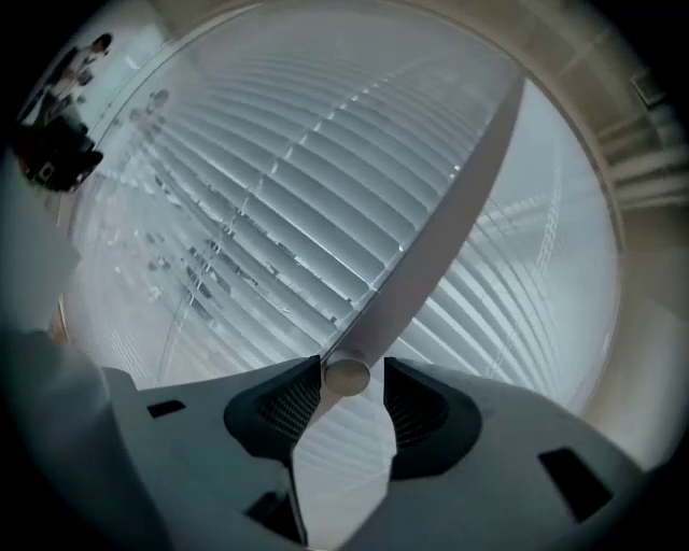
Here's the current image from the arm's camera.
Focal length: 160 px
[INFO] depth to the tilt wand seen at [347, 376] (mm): 100
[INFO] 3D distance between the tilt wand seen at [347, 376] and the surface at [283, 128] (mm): 260
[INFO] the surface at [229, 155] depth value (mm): 150
